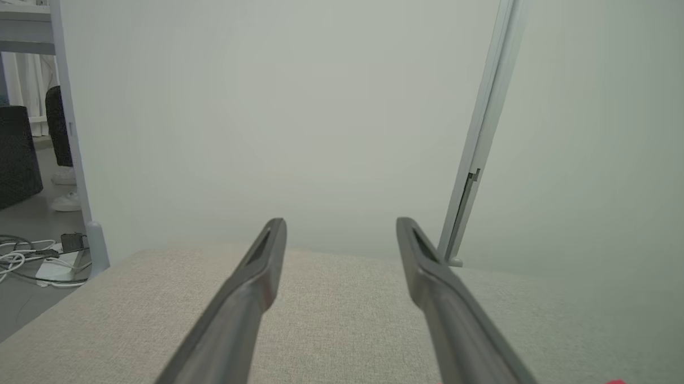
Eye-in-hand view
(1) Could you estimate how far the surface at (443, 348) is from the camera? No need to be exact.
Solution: about 64 millimeters
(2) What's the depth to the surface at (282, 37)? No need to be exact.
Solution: about 596 millimeters
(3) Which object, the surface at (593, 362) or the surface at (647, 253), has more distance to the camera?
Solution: the surface at (647, 253)
